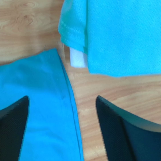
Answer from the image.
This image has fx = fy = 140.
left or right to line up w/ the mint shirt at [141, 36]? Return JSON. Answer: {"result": "right"}
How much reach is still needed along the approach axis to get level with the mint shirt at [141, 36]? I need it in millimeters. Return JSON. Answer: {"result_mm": 53}
